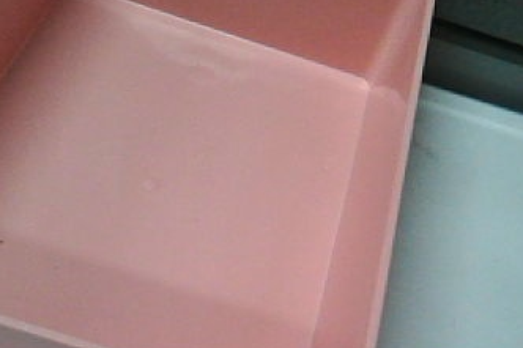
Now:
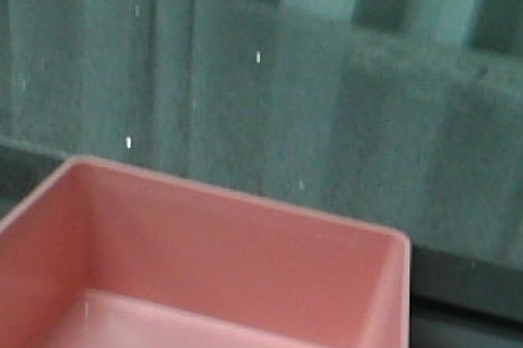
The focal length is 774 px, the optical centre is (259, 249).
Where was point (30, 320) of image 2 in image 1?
[17, 23]
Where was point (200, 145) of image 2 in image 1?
out of view
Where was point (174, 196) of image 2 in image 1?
out of view
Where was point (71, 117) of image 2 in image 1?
out of view
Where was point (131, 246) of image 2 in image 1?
out of view
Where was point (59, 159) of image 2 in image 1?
out of view
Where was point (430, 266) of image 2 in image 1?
out of view
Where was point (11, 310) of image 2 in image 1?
out of view
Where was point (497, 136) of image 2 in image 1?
out of view
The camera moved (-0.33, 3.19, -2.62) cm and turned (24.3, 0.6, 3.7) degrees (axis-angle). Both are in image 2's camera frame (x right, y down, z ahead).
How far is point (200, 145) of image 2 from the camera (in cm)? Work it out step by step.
Same point in image 1: out of view, so can't triangulate
Estimated depth ≈ 62.0 cm
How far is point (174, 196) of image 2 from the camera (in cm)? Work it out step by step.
Same point in image 1: out of view, so can't triangulate
Estimated depth ≈ 53.6 cm
